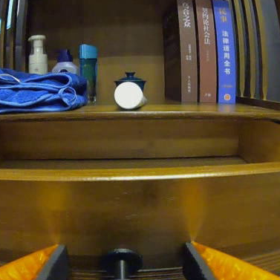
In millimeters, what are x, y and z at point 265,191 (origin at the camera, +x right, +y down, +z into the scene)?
(80, 36, 137)

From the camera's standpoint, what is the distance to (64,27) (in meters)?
0.583

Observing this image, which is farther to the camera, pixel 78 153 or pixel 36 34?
pixel 36 34

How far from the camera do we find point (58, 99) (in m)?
0.333

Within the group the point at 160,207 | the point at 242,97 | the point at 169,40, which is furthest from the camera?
the point at 169,40

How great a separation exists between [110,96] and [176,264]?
556mm

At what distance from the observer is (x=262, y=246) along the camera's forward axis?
0.150 metres

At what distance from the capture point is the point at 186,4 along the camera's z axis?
42.8 centimetres

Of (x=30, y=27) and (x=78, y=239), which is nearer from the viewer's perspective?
(x=78, y=239)

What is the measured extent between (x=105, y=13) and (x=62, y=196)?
0.627 meters

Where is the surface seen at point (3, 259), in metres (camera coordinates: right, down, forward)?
(-0.099, 0.100, 0.137)

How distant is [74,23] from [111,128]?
40.4 centimetres

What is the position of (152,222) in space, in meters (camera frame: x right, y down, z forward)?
(0.008, 0.055, 0.136)

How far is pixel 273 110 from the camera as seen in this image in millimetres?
352

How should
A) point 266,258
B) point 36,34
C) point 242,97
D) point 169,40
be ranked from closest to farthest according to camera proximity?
point 266,258
point 242,97
point 169,40
point 36,34

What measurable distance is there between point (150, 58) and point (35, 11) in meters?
0.374

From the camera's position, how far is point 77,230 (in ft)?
0.438

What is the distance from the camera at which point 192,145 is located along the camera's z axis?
0.433m

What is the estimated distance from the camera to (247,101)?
0.453 m

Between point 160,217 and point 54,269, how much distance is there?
2.77 inches

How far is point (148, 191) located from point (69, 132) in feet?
1.031

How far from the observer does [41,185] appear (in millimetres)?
124

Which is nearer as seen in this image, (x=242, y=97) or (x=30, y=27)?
(x=242, y=97)
